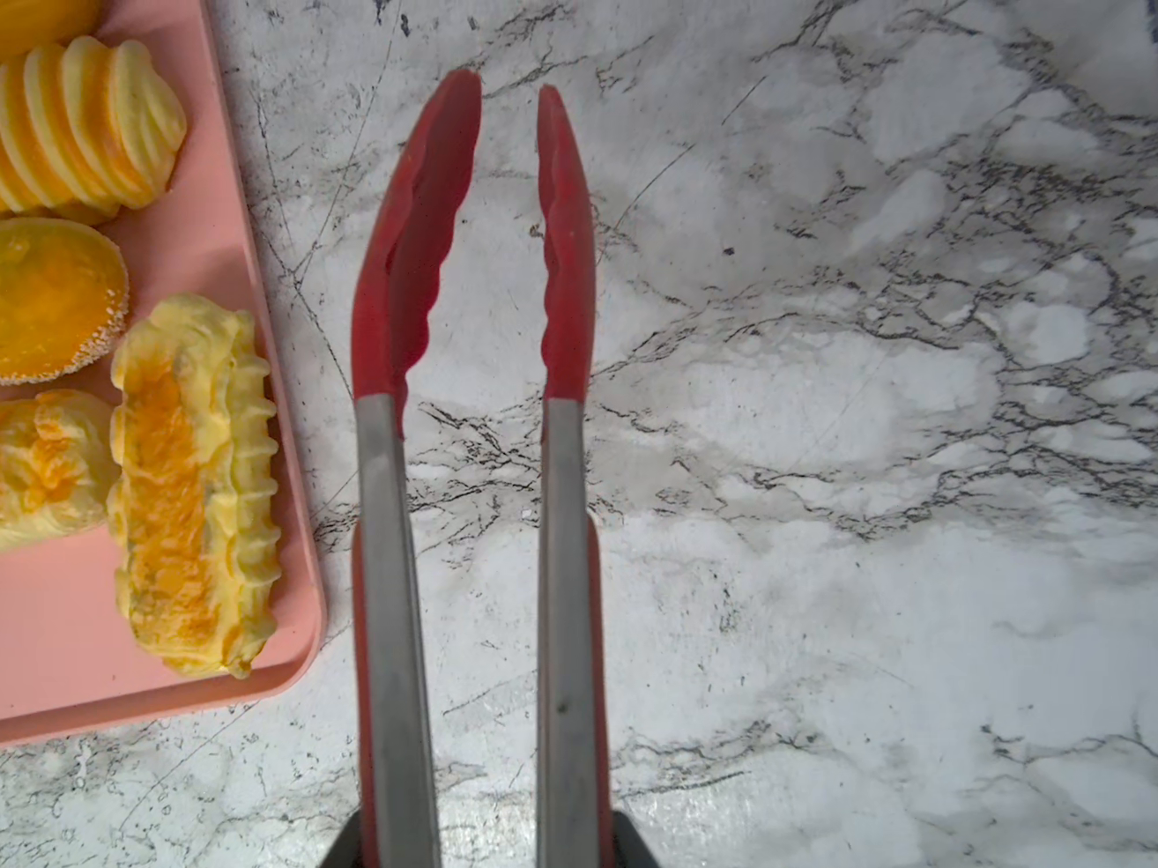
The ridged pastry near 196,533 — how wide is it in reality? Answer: 6.5 centimetres
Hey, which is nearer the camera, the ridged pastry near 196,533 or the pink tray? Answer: The ridged pastry
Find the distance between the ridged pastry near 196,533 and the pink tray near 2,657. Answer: 15.7 centimetres
